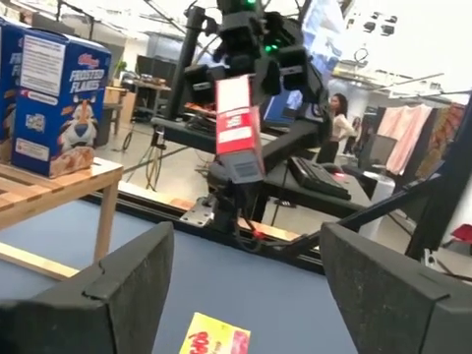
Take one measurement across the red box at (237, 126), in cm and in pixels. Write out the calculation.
True size ≈ 13.3 cm
Edges: (233, 77), (242, 183)
Size in the image = √((242 - 233)² + (183 - 77)²) = 106 px
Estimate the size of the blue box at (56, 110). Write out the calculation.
True size ≈ 12.0 cm
Edges: (45, 175), (69, 36)
Size in the image = √((69 - 45)² + (175 - 36)²) = 141 px
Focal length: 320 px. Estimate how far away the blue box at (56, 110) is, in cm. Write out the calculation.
Depth = focal length × true size / size in the image = 320 × 12.0 / 141 = 27.2 cm
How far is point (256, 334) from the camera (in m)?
0.403
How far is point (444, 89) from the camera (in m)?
3.906
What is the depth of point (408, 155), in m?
3.754
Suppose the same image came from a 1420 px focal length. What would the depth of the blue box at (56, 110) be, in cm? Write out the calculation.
Depth = focal length × true size / size in the image = 1420 × 12.0 / 141 = 120.9 cm
